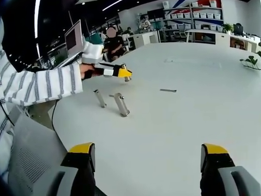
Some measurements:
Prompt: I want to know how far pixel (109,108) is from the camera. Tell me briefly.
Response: About 0.33 m from the camera.

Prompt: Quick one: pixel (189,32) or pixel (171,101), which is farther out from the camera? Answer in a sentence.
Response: My answer is pixel (189,32).

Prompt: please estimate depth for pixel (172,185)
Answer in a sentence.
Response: I'd say 0.12 m.

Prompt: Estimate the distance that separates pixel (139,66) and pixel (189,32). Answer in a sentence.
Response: The distance is about 2.73 m.

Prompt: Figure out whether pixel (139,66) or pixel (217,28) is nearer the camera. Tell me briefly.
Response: pixel (139,66)

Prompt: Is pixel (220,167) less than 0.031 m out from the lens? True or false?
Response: false

